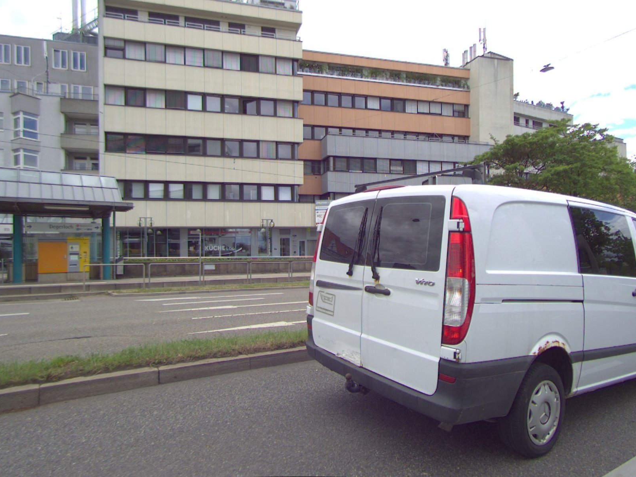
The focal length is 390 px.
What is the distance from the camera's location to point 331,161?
4290 cm

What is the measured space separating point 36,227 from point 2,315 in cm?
1053

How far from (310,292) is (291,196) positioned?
111 ft

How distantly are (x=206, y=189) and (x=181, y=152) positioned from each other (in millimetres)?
3690

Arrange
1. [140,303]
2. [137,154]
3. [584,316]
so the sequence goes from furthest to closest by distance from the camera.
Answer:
[137,154]
[140,303]
[584,316]

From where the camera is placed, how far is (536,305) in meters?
2.79

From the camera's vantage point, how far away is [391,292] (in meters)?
2.48

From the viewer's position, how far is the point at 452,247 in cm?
239

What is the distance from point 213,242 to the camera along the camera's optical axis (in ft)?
121

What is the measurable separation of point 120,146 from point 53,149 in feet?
17.3

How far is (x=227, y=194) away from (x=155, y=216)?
23.5 feet

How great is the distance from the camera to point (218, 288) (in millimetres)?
14494

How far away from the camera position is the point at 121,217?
106 ft

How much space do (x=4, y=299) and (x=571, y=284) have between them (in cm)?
1430

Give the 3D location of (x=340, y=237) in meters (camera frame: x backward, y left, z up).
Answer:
(-3.00, -0.17, 0.00)

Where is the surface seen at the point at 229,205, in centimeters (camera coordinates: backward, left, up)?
(-3478, 798, 284)

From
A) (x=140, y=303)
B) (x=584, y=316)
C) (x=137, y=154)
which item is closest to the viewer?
(x=584, y=316)

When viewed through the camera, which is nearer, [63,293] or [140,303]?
[140,303]

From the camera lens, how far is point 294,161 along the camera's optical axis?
36592 mm

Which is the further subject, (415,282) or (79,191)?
(79,191)

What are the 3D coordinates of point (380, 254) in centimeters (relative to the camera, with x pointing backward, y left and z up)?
(-387, -61, -15)

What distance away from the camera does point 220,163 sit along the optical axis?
1362 inches

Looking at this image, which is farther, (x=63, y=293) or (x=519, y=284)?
(x=63, y=293)
